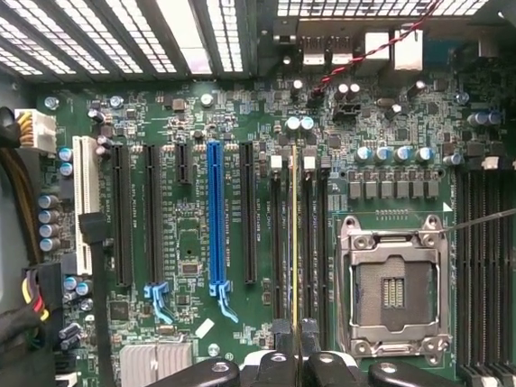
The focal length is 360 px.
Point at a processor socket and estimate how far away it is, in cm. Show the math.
Position in the image: (393, 271)
Edges: (338, 291), (447, 289)
Size in the image = √((447 − 338)² + (291 − 289)²) = 109 px
True size ≈ 7.6 cm
Distance from the camera = focal length × true size ÷ size in the image = 360 × 7.6 ÷ 109 = 25.1 cm
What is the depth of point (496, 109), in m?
0.241
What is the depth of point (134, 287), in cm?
23.6
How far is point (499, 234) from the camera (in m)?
0.242
